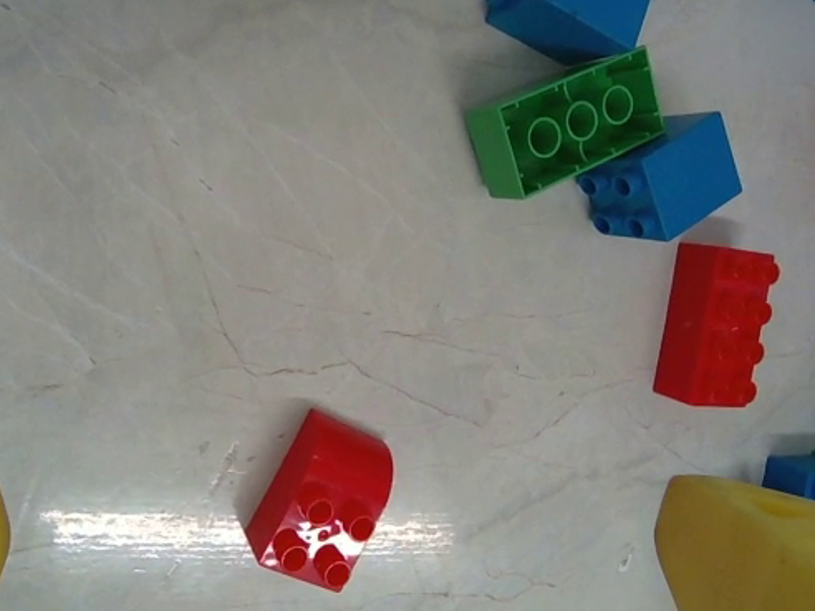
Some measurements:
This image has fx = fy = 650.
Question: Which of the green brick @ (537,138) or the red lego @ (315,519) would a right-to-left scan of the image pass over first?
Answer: The green brick

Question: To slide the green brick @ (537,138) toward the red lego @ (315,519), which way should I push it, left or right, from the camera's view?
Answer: Left

